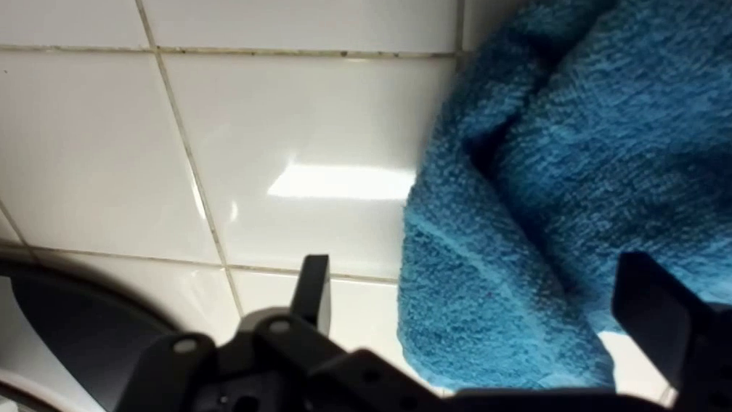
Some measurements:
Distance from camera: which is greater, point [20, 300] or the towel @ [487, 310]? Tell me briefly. Looks like point [20, 300].
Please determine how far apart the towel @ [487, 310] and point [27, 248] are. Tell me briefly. Best guess: 24.8 cm.
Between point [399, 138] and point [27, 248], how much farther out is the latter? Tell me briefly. Around 8.8 cm deeper.
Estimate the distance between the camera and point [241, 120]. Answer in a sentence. It's 21.1 cm away.
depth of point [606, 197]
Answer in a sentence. I'd say 16.4 cm.
